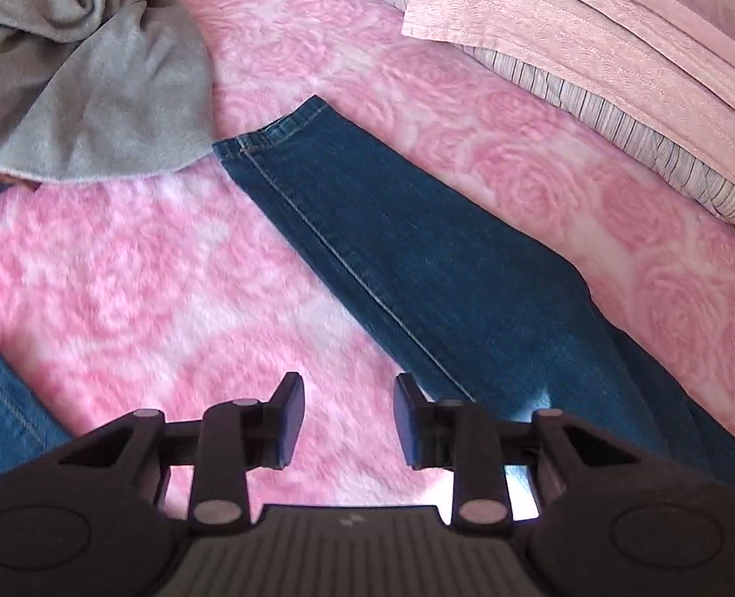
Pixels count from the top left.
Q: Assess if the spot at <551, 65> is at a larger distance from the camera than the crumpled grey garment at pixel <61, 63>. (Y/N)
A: Y
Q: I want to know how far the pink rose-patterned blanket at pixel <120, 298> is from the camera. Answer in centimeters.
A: 30
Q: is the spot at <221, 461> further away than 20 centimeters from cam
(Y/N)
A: N
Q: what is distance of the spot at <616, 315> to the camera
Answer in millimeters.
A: 370
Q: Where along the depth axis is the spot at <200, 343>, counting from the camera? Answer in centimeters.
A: 30
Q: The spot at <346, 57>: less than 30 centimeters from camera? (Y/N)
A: N
